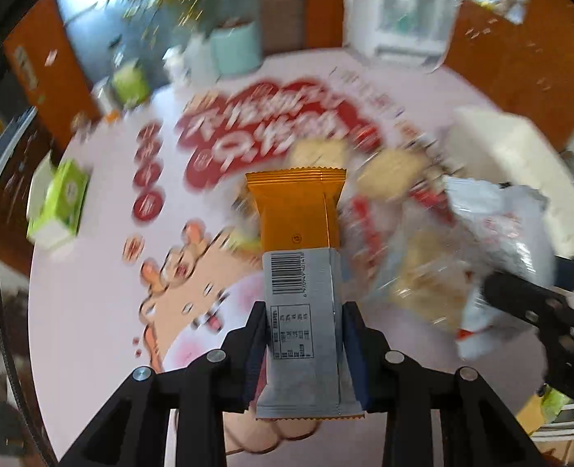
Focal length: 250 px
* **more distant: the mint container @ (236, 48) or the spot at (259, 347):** The mint container @ (236, 48)
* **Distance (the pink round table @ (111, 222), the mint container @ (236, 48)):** 43.2 cm
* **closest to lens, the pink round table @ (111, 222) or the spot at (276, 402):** The spot at (276, 402)
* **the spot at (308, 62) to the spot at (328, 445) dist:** 72.6 cm
